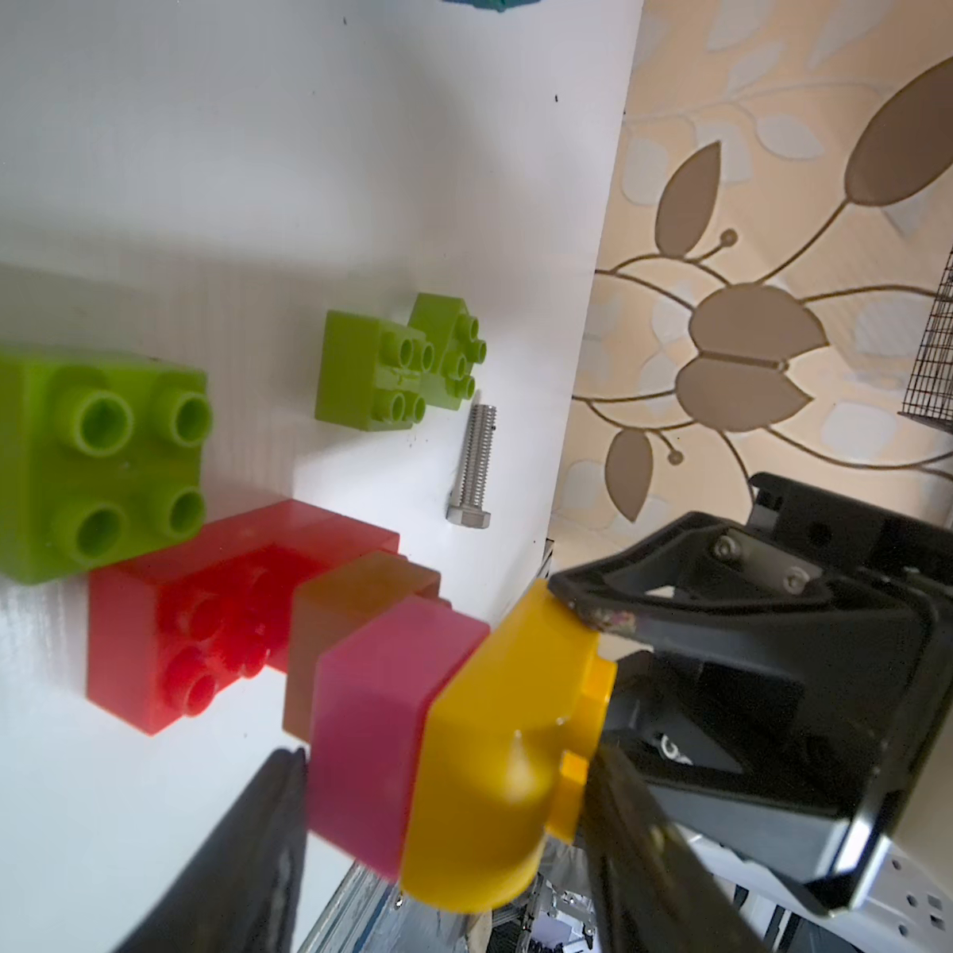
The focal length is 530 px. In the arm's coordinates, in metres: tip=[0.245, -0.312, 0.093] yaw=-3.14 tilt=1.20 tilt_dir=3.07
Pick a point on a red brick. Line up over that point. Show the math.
Red brick: pixel (173, 635)
Going straight down, the gripper lands at: (215, 683)
Gap right in the image ≈ -0.003 m
Gap up in the image ≈ 0.016 m
Image right, in the arm's axes = (cos(yaw), sin(yaw)) = (cos(-3.14), sin(-3.14)) = (-1.000, -0.002)
Image up, in the arm's axes = (-sin(yaw), cos(yaw)) = (0.002, -1.000)
Move = gap right × image right + gap up × image up = -0.003 × (-1.000, -0.002) + 0.016 × (0.002, -1.000) = (0.003, -0.016) m
Goal = tip + move = (0.245, -0.312) + (0.003, -0.016) = (0.248, -0.328) m
Length of the move = √(0.003² + (-0.016)²) = 0.016 m
Lined up before moving (within 0.02 m)? 0.016 < 0.02, so yes
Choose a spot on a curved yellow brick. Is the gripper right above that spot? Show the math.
Curved yellow brick: pixel (503, 742)
Going straight down, the gripper lands at: (215, 683)
Gap right in the image ≈ -0.004 m
Gap up in the image ≈ 0.020 m, ignoring height (the point only appears below the landing spot because of the viewpoint)
Image right, in the arm's axes = (cos(yaw), sin(yaw)) = (cos(-3.14), sin(-3.14)) = (-1.000, -0.002)
Image up, in the arm's axes = (-sin(yaw), cos(yaw)) = (0.002, -1.000)
Move = gap right × image right + gap up × image up = -0.004 × (-1.000, -0.002) + 0.020 × (0.002, -1.000) = (0.004, -0.020) m
Goal = tip + move = (0.245, -0.312) + (0.004, -0.020) = (0.249, -0.332) m
Length of the move = √(0.004² + (-0.020)²) = 0.02040 m
Lined up (within 0.02 m)? 0.02040 ≥ 0.02, so no
